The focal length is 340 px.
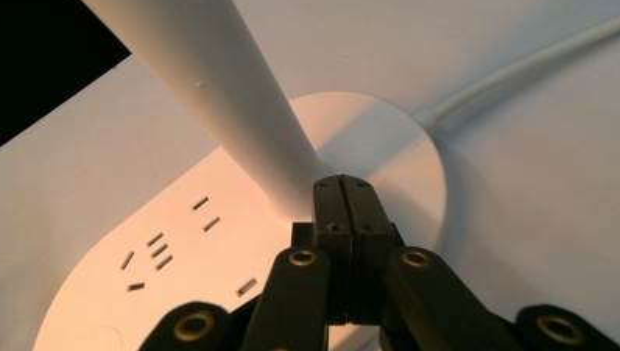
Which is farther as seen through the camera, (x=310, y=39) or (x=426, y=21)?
(x=310, y=39)

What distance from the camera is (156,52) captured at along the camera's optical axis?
62 millimetres

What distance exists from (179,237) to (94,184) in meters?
0.124

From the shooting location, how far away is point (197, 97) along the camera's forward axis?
72 millimetres

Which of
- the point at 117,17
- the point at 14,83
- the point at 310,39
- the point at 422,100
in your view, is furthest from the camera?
the point at 14,83

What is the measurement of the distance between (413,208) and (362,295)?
0.161 ft

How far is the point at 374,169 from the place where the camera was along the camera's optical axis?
0.126m

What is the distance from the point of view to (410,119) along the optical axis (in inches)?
5.25

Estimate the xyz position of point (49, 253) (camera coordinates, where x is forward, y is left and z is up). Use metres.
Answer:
(0.203, 0.160, -0.048)

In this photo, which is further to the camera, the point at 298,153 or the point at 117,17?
the point at 298,153

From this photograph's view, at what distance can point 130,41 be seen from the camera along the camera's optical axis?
6.1cm

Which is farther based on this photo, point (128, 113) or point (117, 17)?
point (128, 113)

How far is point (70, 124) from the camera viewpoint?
0.882 feet

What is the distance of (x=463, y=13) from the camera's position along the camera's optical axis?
195 mm

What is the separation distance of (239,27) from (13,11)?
0.341m

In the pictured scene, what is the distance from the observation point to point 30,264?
0.203 m

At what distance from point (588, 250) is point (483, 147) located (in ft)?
0.177

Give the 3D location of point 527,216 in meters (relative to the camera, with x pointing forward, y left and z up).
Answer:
(0.131, -0.084, -0.016)

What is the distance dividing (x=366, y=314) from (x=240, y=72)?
0.060 m

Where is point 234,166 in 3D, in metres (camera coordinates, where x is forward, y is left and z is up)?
(0.149, 0.033, 0.004)

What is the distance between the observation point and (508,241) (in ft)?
0.421

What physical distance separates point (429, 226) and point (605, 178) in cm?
7.7

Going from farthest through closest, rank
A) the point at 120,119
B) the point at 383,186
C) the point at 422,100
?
1. the point at 120,119
2. the point at 422,100
3. the point at 383,186
